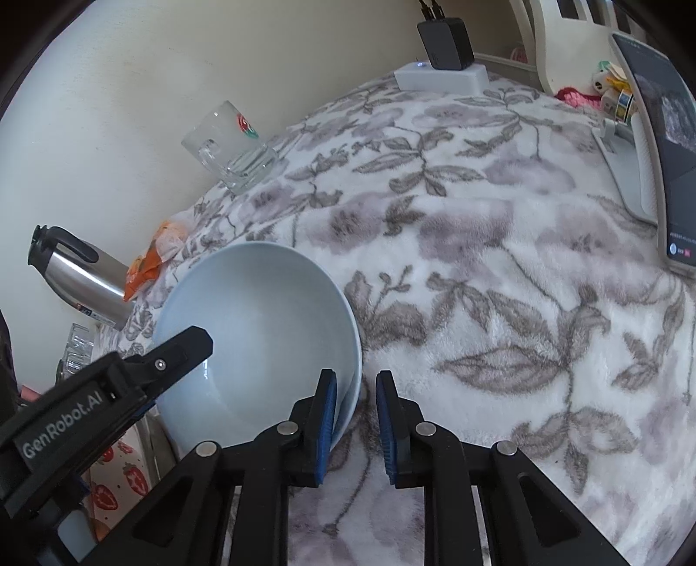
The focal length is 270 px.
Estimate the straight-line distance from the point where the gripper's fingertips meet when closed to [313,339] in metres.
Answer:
0.03

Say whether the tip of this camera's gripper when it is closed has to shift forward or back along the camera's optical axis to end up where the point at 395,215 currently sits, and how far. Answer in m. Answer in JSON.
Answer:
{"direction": "forward", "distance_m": 0.036}

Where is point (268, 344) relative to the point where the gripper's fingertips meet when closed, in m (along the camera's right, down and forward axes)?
(-0.049, -0.015, 0.016)

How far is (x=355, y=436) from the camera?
4.95 inches

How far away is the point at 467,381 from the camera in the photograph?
0.11m

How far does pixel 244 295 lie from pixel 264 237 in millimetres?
89

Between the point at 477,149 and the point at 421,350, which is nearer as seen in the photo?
the point at 421,350

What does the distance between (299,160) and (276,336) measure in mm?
226

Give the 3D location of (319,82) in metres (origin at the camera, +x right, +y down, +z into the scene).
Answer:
(-0.057, -0.381, 0.333)

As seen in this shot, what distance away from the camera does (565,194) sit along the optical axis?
12.0 cm

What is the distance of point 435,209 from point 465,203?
20 mm

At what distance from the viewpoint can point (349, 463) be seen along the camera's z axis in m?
0.12

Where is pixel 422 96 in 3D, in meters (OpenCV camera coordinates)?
(0.082, -0.248, 0.235)

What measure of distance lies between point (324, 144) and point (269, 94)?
210 millimetres

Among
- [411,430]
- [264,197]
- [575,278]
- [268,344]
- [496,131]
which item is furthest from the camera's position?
[264,197]

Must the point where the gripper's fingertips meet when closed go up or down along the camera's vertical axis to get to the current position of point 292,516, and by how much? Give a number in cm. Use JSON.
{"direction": "down", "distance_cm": 8.6}

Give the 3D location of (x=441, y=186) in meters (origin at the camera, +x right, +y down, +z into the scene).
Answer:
(0.061, -0.083, 0.166)

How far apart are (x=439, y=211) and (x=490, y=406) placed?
117 mm

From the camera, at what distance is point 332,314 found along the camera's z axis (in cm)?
12.8

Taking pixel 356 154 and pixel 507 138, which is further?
pixel 356 154

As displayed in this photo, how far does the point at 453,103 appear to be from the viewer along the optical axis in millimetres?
207

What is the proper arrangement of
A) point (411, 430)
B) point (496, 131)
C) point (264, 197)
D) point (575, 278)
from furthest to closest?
point (264, 197) → point (496, 131) → point (575, 278) → point (411, 430)

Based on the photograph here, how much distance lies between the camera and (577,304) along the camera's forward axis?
0.10 m

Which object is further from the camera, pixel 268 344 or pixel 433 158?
pixel 433 158

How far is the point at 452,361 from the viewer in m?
0.12

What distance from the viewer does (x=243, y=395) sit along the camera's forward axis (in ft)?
0.46

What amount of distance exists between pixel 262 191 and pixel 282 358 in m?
0.21
